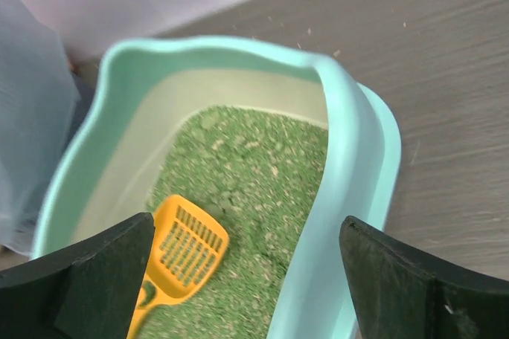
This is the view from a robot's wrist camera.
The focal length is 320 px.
Relative to where the litter box near 167,78 is in the frame, is the orange scoop near 190,245 up or down?
Answer:
Down
In comparison with the litter box near 167,78, is the green litter near 244,165 positioned left or right in the photo?
Answer:
Right
In this photo, which way must the green litter near 244,165 travel vertically to reach the litter box near 167,78: up or down?
Answer:
Up
Need to move the gripper away from the orange scoop near 190,245 — which way sideways should it go?
Answer:
Right
With a forward move of 50 mm, do the fingertips end up beyond where they'd be level with the orange scoop near 190,245? Yes or no?
Answer:
No
